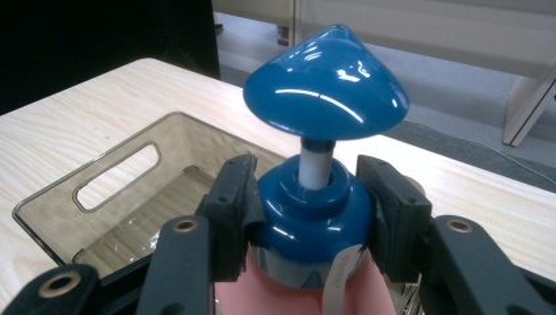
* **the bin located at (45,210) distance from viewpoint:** 219 mm
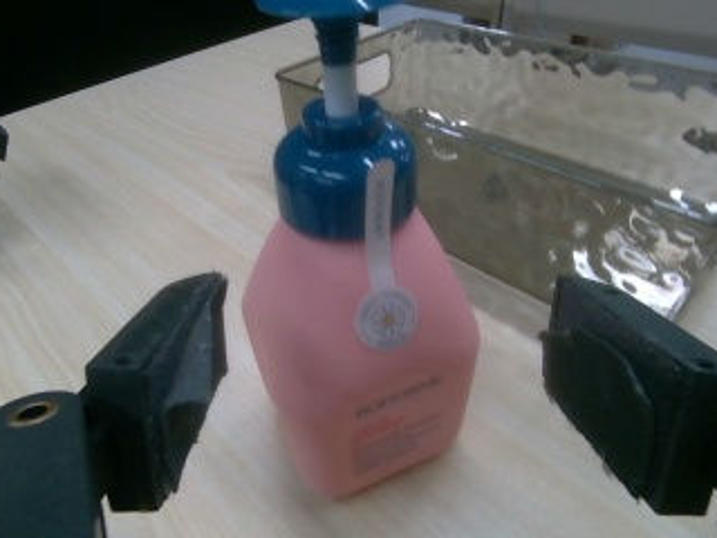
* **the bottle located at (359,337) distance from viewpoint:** 132 mm
